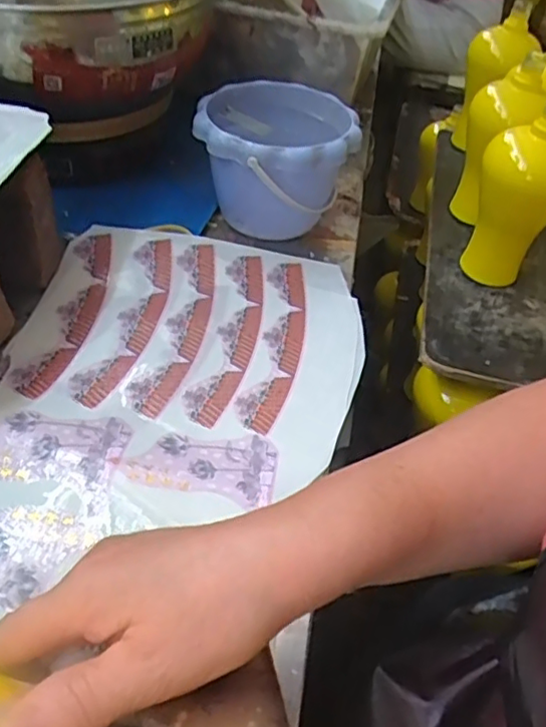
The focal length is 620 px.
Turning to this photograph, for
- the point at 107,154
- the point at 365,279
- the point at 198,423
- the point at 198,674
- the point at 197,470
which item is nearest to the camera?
the point at 198,674

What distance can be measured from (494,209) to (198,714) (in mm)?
600

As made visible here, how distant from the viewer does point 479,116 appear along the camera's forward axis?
2.443 feet

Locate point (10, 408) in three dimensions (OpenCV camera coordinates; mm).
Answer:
(-186, 32, 441)

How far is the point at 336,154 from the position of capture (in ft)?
1.797

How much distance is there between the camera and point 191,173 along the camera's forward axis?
690 mm

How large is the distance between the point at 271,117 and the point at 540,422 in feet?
1.489

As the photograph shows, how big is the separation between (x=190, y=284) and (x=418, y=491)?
35.1cm

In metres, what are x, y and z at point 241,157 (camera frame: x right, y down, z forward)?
(-0.027, -0.178, 0.534)

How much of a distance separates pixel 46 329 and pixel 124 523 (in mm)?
211

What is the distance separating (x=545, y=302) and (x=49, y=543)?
610mm

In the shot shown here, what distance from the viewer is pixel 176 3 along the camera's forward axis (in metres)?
0.531

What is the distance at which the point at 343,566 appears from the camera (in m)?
0.245

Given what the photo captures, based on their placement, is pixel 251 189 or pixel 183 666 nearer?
pixel 183 666

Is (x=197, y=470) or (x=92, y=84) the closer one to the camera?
(x=197, y=470)

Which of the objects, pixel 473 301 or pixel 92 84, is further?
pixel 473 301

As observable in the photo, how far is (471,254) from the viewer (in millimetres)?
758

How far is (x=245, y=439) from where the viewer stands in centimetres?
45.0

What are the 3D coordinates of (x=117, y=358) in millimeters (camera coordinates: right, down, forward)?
(-124, -4, 497)

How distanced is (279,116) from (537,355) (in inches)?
14.70

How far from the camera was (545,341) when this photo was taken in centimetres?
67.8

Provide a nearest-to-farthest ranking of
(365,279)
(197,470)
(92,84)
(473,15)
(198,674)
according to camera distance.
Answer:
(198,674) < (197,470) < (92,84) < (365,279) < (473,15)

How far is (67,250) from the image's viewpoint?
579 mm
